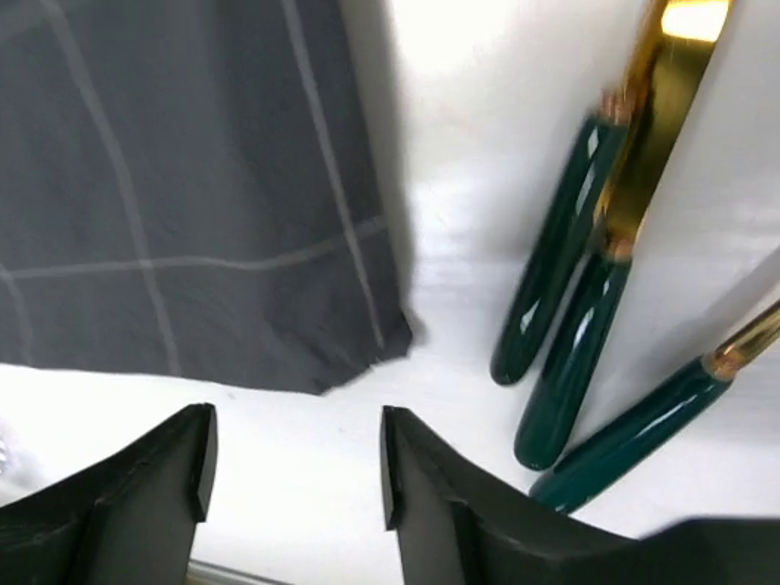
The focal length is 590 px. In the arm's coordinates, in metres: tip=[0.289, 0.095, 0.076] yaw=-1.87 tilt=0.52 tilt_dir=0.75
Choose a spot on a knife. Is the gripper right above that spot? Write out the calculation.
Knife: at (624, 441)
Where the gripper would land: (370, 326)
Error right in the picture ≈ 0.080 m
Error up in the picture ≈ -0.020 m
Picture right, in the arm's axes = (cos(yaw), sin(yaw)) = (cos(-1.87), sin(-1.87)) = (-0.295, -0.956)
Picture up, in the arm's axes = (-sin(yaw), cos(yaw)) = (0.956, -0.295)
Move = error right × picture right + error up × picture up = 0.080 × (-0.295, -0.956) + (-0.020) × (0.956, -0.295) = (-0.043, -0.071) m
Target = tip + move = (0.289, 0.095) + (-0.043, -0.071) = (0.246, 0.024) m
Distance to move = √((-0.043)² + (-0.071)²) = 0.083 m
Lined up (within 0.02 m)? 0.083 ≥ 0.02, so no
